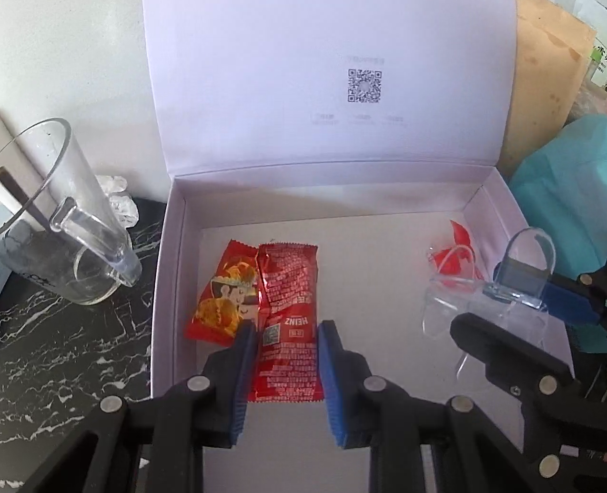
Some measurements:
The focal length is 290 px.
* **Distance (the white gift box near [176, 276], the black marble counter near [59, 348]) (centimetres):** 13
* **the red Heinz ketchup packet near [290, 305] camera range (centimetres):** 13
* **the surface at [172, 349] depth from viewpoint (centimetres):** 13
* **the small red plastic propeller near [457, 253] observed depth (centimetres):** 18
